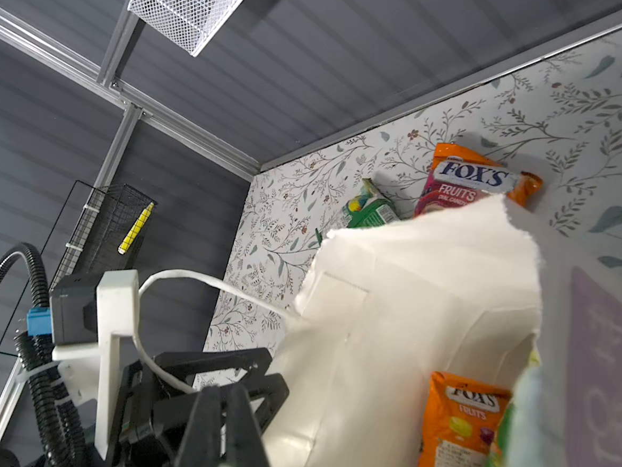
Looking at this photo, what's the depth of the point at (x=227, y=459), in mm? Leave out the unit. 70
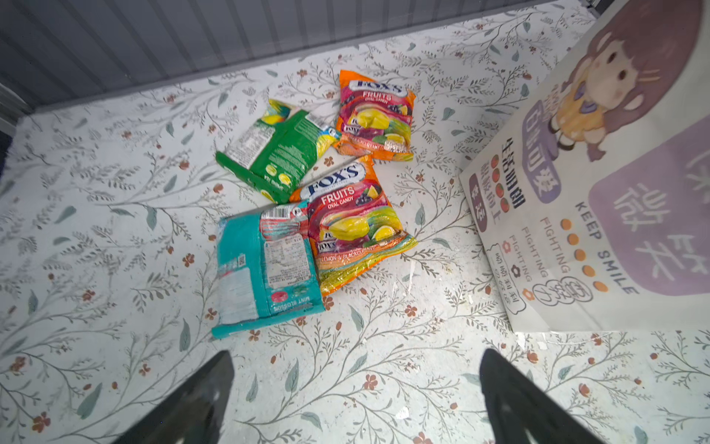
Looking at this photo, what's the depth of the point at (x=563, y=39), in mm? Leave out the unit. 484
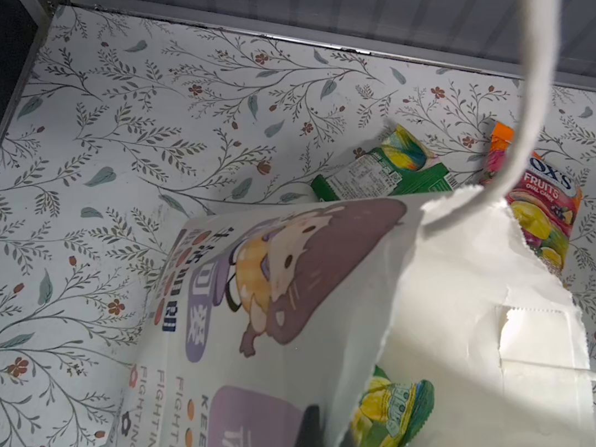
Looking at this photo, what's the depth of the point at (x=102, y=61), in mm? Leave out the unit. 462
